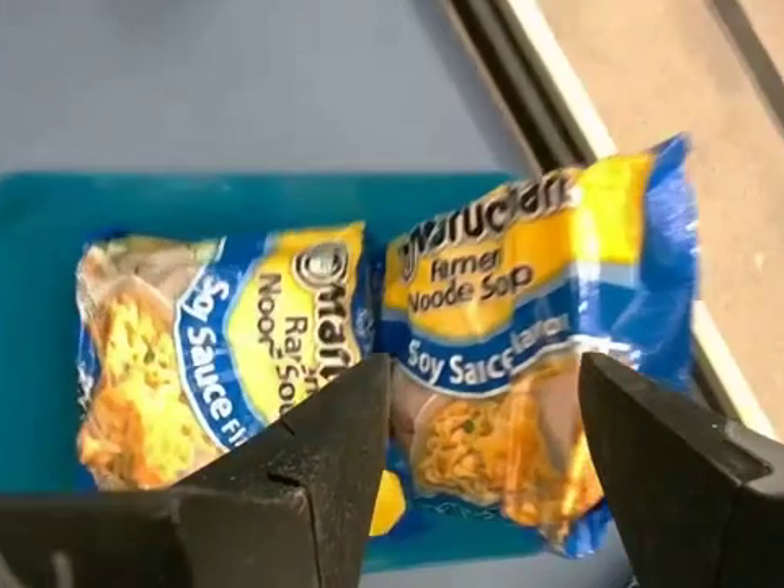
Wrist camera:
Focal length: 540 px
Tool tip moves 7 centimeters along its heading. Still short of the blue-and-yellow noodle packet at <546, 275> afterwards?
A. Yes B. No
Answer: B.
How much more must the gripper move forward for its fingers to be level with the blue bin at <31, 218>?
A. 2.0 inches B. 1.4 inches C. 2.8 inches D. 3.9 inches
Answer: C.
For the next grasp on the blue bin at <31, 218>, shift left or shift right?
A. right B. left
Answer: B.
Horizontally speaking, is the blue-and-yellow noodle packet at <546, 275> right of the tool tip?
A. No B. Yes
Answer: B.
